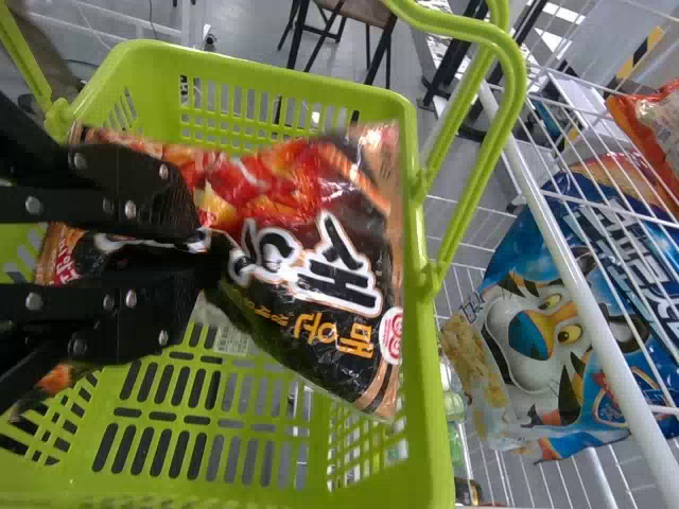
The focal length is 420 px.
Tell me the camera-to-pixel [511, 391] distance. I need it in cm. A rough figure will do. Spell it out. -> Forty-three centimetres
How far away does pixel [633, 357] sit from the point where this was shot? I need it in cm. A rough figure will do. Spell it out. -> Thirty-five centimetres
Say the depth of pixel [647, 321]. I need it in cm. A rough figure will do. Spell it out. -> Thirty-five centimetres
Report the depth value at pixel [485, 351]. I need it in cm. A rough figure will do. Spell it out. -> Forty-seven centimetres
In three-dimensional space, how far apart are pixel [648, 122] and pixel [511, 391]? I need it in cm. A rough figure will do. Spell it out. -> Thirty centimetres
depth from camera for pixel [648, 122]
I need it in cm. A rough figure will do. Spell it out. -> Forty centimetres
